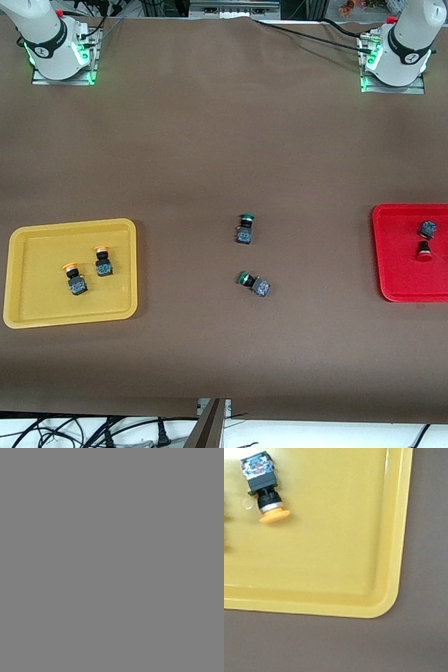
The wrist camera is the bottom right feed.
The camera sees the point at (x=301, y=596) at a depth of 21.3 inches.
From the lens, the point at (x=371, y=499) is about 21.4 inches away.
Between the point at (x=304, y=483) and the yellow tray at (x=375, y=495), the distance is 3.5 inches.
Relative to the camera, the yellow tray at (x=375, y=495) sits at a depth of 21.3 inches.
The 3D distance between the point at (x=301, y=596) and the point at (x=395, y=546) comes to 5.3 inches.
